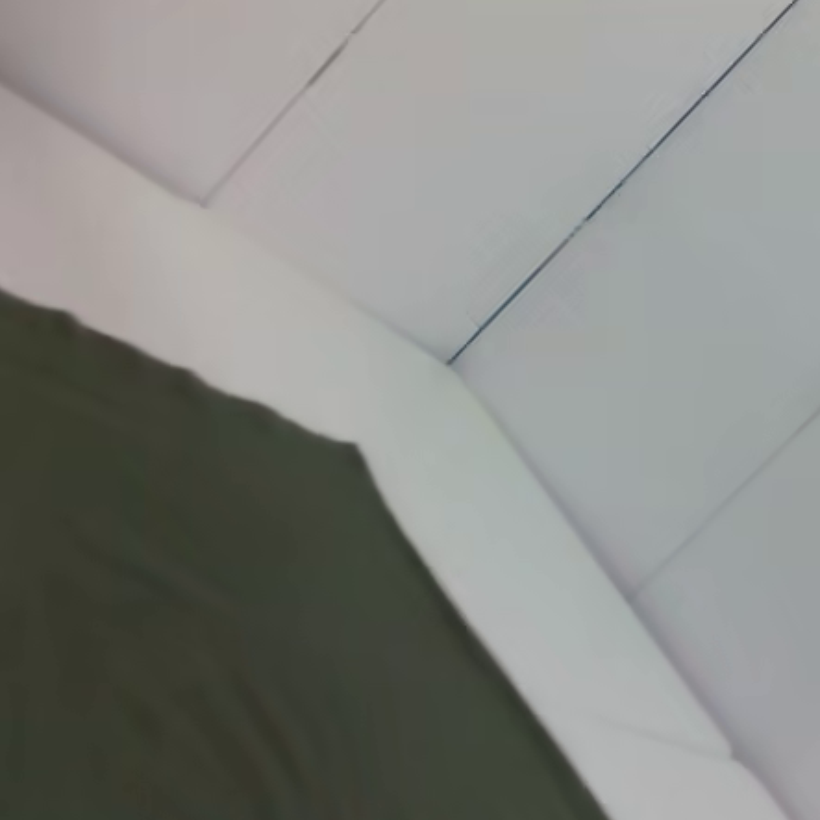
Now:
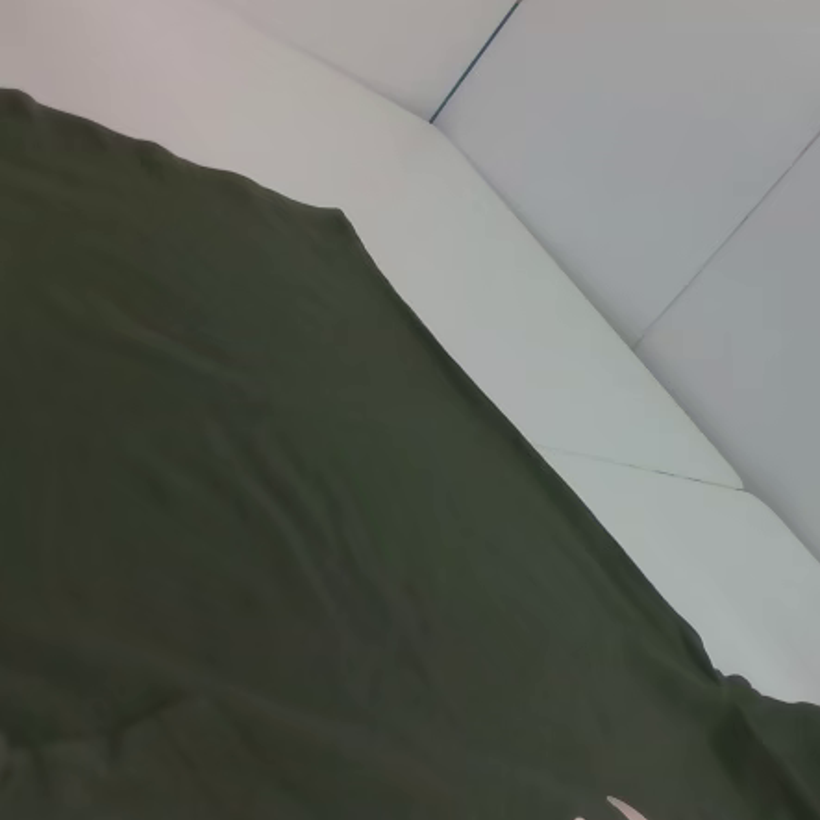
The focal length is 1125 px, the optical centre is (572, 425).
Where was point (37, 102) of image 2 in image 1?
[83, 324]
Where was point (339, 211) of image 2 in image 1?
[355, 445]
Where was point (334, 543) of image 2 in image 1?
[315, 790]
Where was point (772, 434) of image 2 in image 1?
[764, 701]
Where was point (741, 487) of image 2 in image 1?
[728, 754]
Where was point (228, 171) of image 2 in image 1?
[254, 401]
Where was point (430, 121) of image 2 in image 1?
[448, 363]
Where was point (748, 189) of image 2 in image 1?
[750, 454]
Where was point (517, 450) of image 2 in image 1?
[507, 700]
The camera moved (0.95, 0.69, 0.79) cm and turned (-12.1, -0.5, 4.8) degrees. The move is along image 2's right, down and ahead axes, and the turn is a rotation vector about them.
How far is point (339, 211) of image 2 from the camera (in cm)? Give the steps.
Same point in image 1: (355, 445)
Lens distortion: small
Corrected for the turn = (355, 445) rotated by (12.1, 0.5, -4.8) degrees = (354, 223)
Shift in x = 354 - 339 = 15 px
Pixels from centre = 354 - 572 = -218 px
Depth = (focal length * move right - pixels from centre * move ahead) / shift = (1125 * 0.95 - (-218) * 0.79) / 15 = (1068.75 - (-172.22)) / 15 = 1240.97 / 15 = 82.7 cm
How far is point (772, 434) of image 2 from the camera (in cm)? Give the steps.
Same point in image 1: (764, 701)
Lens distortion: small
Corrected for the turn = (764, 701) rotated by (12.1, 0.5, -4.8) degrees = (781, 442)
Shift in x = 781 - 772 = 9 px, too small to triangulate
Depth ~ 107.1 cm
